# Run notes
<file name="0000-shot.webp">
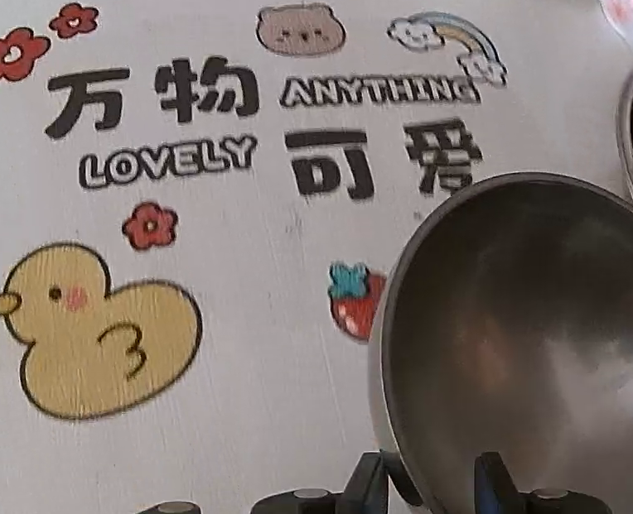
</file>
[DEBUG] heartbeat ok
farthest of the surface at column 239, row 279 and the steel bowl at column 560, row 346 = The surface at column 239, row 279
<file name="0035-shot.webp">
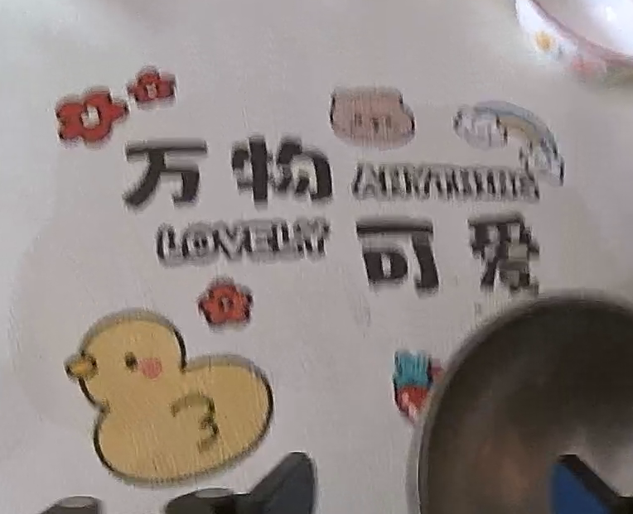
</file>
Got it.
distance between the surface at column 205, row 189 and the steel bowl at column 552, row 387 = 15.2 centimetres
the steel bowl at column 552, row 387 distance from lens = 17.1 centimetres
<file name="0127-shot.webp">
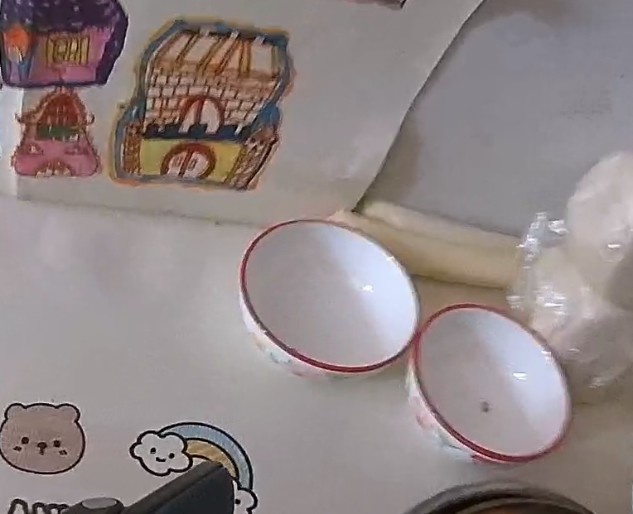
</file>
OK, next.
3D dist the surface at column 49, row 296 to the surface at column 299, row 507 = 15.4 centimetres
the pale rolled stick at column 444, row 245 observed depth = 35.8 centimetres
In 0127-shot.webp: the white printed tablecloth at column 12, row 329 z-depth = 26.4 centimetres
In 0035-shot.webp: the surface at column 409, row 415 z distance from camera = 21.5 centimetres
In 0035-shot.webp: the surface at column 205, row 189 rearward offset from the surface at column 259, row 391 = 3.5 centimetres
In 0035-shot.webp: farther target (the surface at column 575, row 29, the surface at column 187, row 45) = The surface at column 575, row 29
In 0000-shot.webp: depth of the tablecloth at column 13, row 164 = 21.2 centimetres
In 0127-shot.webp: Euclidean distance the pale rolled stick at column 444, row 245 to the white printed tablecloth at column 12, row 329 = 24.0 centimetres
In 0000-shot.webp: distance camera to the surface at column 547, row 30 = 29.7 centimetres
